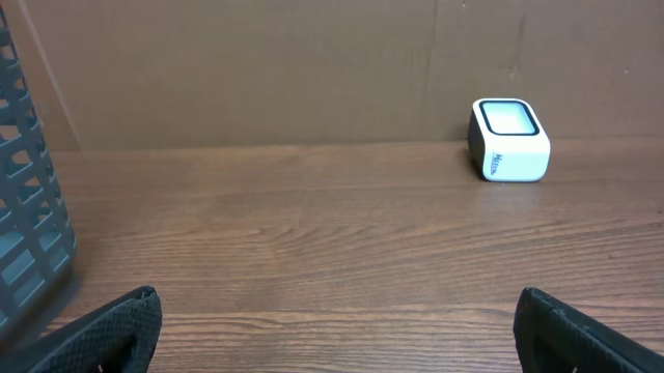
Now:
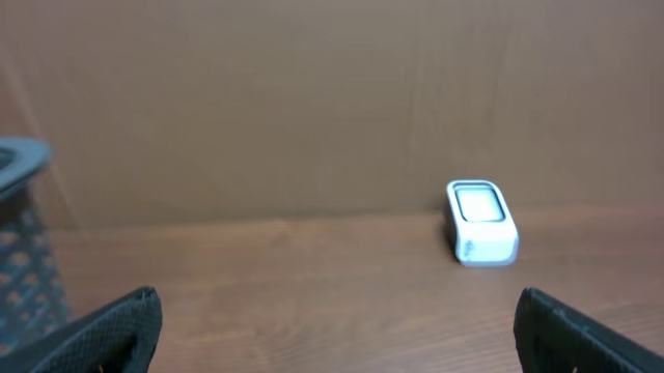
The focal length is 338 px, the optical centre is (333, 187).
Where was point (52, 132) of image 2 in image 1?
[52, 40]
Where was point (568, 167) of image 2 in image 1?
[606, 93]
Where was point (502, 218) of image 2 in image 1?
[535, 131]
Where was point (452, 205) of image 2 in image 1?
[478, 121]
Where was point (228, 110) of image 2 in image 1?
[237, 17]
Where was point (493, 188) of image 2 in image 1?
[524, 104]
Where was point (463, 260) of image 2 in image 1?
[489, 176]
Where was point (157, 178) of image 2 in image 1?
[161, 97]
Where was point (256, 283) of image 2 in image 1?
[262, 193]
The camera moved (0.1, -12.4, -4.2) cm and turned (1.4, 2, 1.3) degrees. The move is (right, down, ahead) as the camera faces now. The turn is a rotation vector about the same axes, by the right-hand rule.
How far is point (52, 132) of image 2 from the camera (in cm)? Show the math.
In image 1: (52, 40)
Lens distortion: small
Without the rotation = (52, 40) rotated by (-1.4, -2, -1.3) degrees = (31, 52)
Shift in y = 52 − 132 = -80 px
Pixels from centre = 52 − 187 = -135 px
Depth = (focal length × move down − pixels from centre × move ahead) / shift = (338 × (-12.4) − (-135) × (-4.2)) / (-80) = (-4191.2 − 567) / (-80) = -4758.2 / (-80) = 59.5 cm
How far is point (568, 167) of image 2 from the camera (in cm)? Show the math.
In image 1: (606, 93)
Lens distortion: small
Without the rotation = (606, 93) rotated by (-1.4, -2, -1.3) degrees = (583, 98)
Shift in y = 98 − 167 = -69 px
Pixels from centre = 98 − 187 = -89 px
Depth = (focal length × move down − pixels from centre × move ahead) / shift = (338 × (-12.4) − (-89) × (-4.2)) / (-69) = (-4191.2 − 373.8) / (-69) = -4565 / (-69) = 66.2 cm
